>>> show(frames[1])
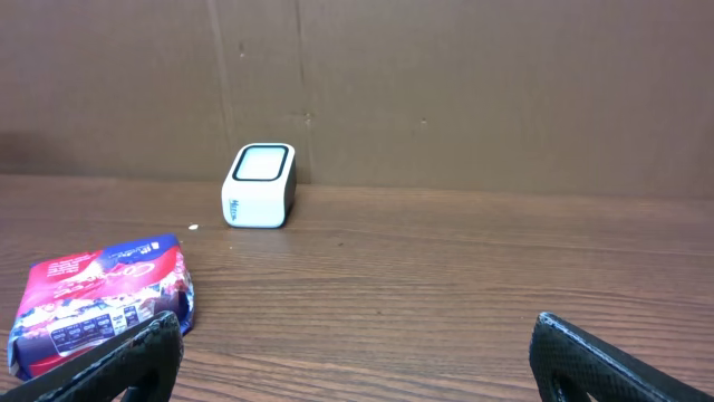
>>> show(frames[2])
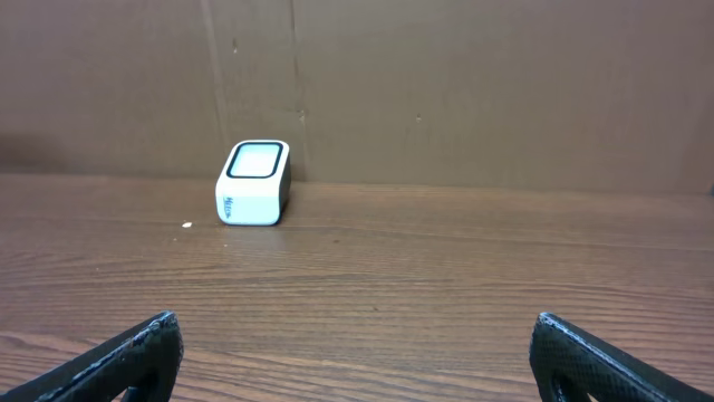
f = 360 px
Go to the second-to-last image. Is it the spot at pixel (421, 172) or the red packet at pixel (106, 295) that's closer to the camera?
the red packet at pixel (106, 295)

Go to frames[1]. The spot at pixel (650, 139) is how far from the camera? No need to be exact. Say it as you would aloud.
fifty-five centimetres

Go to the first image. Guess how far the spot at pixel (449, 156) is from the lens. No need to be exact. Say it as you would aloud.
sixty centimetres

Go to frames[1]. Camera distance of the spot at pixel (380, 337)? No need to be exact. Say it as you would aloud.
thirty-three centimetres

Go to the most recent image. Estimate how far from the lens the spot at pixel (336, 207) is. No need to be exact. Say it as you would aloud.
fifty-six centimetres

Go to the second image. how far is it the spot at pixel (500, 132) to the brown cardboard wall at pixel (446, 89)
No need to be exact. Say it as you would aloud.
eleven centimetres

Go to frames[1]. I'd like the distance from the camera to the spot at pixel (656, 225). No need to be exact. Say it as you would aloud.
fifty centimetres

